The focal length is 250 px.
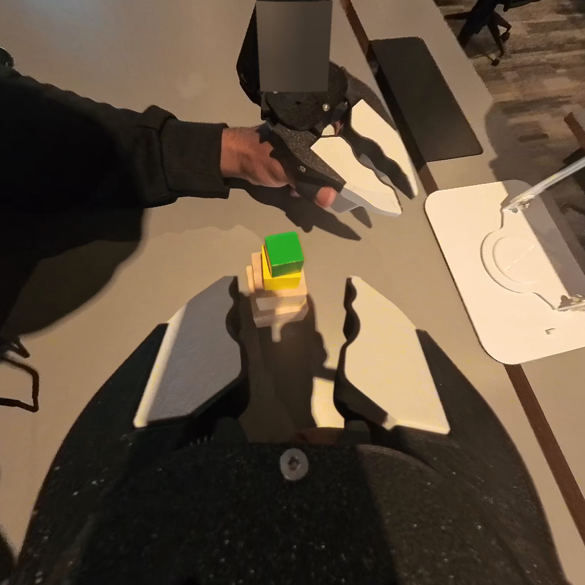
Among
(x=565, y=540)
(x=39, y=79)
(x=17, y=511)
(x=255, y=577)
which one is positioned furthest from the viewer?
(x=39, y=79)

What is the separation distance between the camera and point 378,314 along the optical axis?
95mm

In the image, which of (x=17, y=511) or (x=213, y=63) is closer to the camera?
(x=17, y=511)

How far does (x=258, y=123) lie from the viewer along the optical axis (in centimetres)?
34.5

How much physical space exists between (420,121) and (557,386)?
0.385m

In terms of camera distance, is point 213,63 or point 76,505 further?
point 213,63

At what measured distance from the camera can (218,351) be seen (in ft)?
0.255

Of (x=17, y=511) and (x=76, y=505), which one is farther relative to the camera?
(x=17, y=511)

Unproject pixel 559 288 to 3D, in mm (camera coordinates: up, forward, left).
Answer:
(5, 293, -318)

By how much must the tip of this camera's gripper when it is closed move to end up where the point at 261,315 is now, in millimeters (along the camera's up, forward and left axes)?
(-31, 78, 28)

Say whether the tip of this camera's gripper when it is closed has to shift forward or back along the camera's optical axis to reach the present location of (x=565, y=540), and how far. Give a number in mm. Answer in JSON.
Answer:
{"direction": "forward", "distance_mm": 83}

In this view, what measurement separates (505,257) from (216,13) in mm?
577

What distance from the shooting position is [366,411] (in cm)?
6.7

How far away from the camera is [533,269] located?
0.964 ft

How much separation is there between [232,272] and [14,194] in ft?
0.713

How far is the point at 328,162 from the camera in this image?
7.79 inches

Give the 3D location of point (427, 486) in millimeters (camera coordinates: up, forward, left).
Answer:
(-36, 46, -25)

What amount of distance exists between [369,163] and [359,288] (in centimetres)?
17.8

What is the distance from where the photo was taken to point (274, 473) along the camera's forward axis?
0.047 meters

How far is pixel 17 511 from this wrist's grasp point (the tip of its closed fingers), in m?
0.307

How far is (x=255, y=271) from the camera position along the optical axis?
0.617ft

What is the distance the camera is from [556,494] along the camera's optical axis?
0.237 m

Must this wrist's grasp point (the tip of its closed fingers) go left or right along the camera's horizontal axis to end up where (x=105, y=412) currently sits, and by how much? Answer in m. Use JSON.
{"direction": "left", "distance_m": 0.046}

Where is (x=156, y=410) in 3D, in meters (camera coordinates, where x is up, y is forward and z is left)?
(-0.030, 0.062, 0.034)

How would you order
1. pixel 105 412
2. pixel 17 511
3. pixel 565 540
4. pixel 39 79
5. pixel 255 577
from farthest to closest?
1. pixel 39 79
2. pixel 565 540
3. pixel 17 511
4. pixel 105 412
5. pixel 255 577

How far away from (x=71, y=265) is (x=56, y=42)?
1.207 ft

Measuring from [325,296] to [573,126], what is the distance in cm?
163.5
